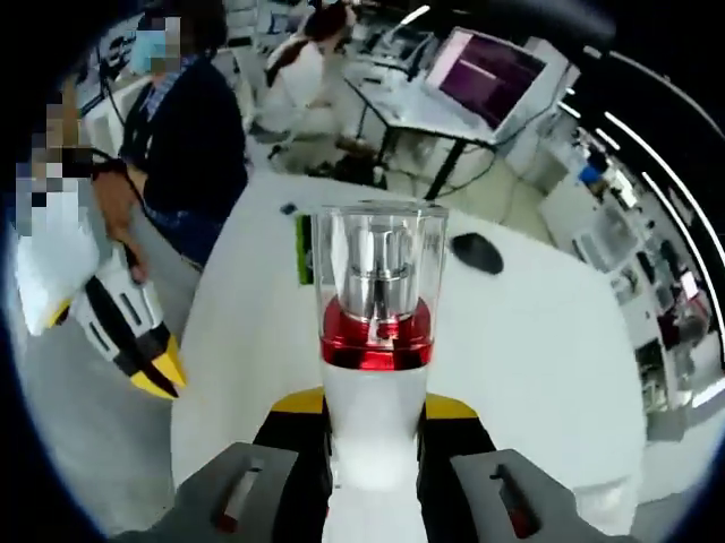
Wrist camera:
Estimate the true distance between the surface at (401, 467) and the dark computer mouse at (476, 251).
344 mm
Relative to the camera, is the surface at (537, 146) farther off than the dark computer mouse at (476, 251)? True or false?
true
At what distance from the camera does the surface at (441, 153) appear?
1626 mm
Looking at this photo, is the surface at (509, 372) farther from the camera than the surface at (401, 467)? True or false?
true
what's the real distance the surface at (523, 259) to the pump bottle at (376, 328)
483 mm
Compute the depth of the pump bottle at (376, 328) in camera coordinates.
74 mm
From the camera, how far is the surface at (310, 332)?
247 mm
